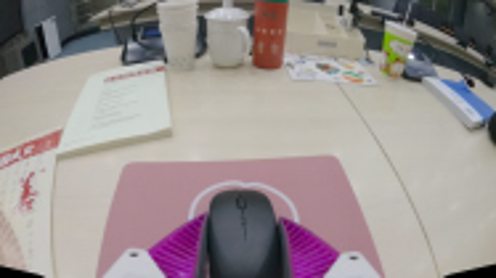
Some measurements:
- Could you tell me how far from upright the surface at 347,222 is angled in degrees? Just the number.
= 89
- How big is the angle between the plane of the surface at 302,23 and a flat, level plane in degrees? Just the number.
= 45
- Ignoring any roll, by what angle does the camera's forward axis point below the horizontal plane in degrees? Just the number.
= 42
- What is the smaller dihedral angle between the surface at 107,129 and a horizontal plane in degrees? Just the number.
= 1
